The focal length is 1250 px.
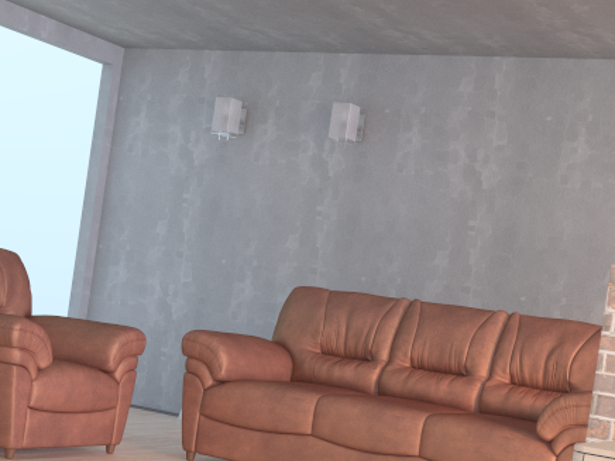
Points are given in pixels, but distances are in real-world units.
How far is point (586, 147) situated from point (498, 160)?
1.73 ft

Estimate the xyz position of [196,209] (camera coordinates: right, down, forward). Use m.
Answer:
(-0.74, -0.14, 8.44)

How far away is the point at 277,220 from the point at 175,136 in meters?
1.04

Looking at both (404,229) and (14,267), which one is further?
(404,229)

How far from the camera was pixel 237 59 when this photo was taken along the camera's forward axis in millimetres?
8428

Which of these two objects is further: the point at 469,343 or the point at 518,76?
the point at 518,76

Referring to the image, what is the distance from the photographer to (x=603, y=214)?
7.04 metres

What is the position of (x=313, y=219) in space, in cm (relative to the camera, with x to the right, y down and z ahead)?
(4, -7, 798)

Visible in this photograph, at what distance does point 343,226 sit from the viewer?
7864 mm

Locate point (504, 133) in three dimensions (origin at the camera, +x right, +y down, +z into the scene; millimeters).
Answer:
(1157, -568, 7405)

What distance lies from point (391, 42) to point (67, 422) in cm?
315

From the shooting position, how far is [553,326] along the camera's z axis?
6.13m

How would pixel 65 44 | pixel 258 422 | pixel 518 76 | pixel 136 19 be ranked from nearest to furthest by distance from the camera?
pixel 258 422, pixel 518 76, pixel 136 19, pixel 65 44

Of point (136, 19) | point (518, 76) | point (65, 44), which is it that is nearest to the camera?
point (518, 76)

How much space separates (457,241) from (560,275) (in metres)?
0.67

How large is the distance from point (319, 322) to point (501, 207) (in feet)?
4.63

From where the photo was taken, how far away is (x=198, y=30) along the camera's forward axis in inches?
314

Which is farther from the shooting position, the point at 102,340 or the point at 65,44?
the point at 65,44

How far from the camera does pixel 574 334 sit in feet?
19.8

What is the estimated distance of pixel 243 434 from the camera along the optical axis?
5.99 metres

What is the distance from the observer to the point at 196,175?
8.48 meters

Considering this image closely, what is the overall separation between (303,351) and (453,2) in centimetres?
196

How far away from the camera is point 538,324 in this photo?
617 cm
